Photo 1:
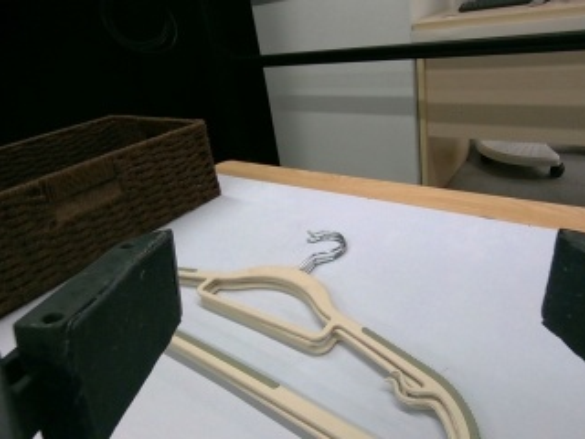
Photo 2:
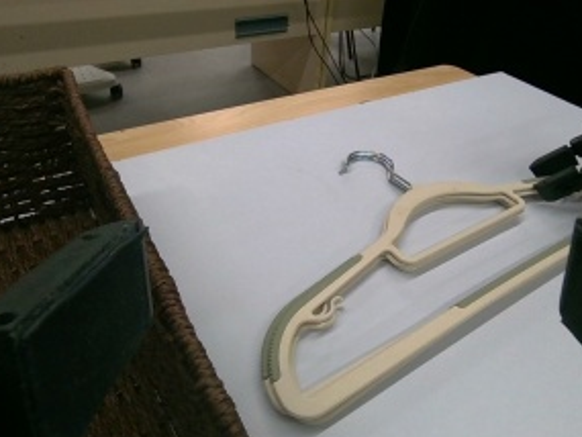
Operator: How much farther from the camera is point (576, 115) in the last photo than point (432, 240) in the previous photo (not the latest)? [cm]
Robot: 15.6
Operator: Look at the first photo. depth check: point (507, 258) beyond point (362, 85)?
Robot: No
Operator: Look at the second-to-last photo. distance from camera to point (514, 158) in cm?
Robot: 170.4
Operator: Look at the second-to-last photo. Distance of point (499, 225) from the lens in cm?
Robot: 41.7
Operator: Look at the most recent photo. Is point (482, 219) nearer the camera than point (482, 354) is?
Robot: No
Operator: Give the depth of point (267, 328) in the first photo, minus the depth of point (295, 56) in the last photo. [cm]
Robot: -151.0
